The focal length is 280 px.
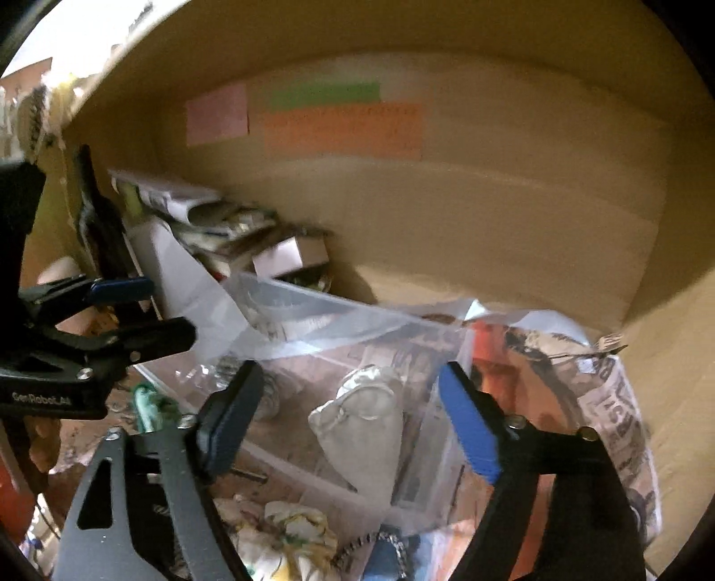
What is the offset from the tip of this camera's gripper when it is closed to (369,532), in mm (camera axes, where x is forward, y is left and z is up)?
(16, -13, -134)

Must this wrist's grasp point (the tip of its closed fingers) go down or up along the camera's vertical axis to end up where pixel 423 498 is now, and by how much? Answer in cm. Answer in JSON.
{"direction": "down", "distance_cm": 7.1}

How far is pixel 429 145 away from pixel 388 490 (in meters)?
0.317

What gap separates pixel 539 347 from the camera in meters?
0.308

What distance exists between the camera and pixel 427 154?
0.852ft

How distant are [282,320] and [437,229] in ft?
0.691

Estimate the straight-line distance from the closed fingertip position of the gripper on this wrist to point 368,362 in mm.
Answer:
164

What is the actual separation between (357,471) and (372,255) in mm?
256

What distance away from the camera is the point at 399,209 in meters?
0.307

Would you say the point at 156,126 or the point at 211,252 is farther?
the point at 156,126

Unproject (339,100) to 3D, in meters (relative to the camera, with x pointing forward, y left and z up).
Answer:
(0.258, 0.012, 0.224)

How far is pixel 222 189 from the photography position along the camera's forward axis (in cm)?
39.1

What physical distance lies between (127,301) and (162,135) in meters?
0.415

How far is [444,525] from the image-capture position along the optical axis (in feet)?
0.477

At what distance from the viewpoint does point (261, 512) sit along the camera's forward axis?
153mm

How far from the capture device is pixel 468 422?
0.265 ft

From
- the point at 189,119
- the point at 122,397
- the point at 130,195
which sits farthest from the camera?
the point at 189,119

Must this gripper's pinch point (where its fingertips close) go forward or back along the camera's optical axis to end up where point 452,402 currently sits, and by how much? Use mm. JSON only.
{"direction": "back", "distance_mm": 32}

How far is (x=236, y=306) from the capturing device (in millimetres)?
327

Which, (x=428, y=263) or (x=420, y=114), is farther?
(x=428, y=263)

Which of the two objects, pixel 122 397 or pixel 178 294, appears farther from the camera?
pixel 178 294

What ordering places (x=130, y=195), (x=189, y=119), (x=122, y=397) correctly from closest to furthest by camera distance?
(x=122, y=397)
(x=130, y=195)
(x=189, y=119)

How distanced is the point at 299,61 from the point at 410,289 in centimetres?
32.9

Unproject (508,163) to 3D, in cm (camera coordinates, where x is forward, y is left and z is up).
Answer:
(22.7, -16.3, 13.7)

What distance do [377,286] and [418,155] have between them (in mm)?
180

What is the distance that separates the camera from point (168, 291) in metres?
0.298

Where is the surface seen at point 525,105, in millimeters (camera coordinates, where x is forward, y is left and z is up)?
(184, -175, 190)
